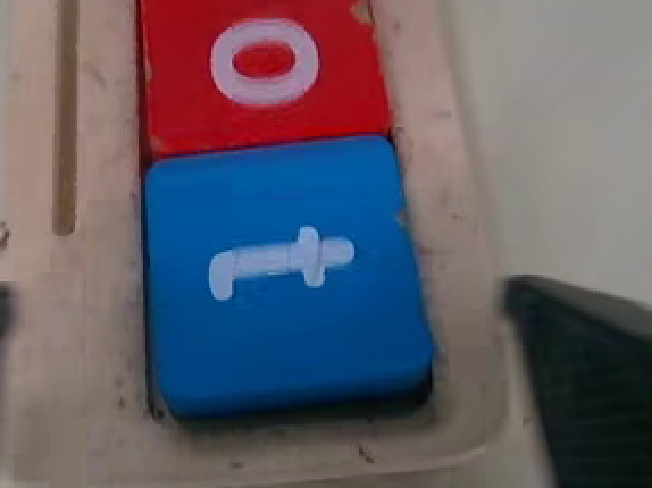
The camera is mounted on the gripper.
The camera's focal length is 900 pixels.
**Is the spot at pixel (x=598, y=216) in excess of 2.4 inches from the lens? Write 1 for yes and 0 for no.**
1

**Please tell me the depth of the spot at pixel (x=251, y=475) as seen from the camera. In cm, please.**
Somewhere near 9.9 centimetres.

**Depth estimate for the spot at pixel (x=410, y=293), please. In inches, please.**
4.0 inches, roughly.

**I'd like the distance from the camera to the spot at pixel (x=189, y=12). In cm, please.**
I'd estimate 11.7 centimetres.

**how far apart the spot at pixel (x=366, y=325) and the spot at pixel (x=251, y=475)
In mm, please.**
About 21 millimetres.

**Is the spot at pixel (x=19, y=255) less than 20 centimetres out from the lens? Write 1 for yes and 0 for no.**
1

